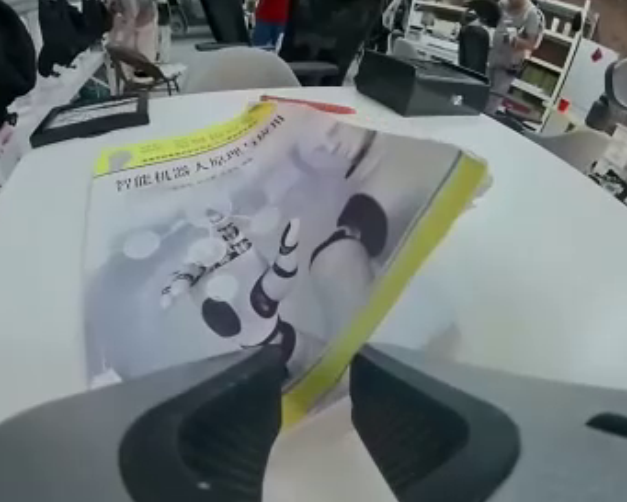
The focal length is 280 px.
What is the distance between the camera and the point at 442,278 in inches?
6.97

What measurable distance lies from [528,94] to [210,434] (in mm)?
4639

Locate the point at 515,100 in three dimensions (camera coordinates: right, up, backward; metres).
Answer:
(2.875, 2.033, -3.028)

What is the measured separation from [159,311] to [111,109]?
328 mm

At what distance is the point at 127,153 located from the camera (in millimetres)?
211

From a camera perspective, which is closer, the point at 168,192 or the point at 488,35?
the point at 168,192

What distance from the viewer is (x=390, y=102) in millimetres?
410

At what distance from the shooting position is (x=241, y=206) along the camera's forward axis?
0.181m

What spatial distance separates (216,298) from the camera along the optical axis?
0.137 metres

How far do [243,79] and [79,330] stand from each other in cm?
67.4

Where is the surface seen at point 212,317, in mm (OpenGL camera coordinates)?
(-49, -33, -131)

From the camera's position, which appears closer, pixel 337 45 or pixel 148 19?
pixel 337 45

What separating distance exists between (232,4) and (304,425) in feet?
4.683

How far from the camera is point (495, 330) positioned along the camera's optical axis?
0.502ft

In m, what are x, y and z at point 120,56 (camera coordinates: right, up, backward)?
(-1.274, 1.227, -1.313)

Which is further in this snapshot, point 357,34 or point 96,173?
point 357,34

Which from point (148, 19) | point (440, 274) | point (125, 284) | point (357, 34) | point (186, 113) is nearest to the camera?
point (125, 284)

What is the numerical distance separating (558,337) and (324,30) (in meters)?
1.203

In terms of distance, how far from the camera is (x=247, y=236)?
6.46 inches

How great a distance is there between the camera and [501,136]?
407 millimetres

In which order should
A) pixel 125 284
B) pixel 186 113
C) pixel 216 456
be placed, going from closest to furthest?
1. pixel 216 456
2. pixel 125 284
3. pixel 186 113

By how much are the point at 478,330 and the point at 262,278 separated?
130 millimetres

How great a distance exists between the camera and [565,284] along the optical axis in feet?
0.603
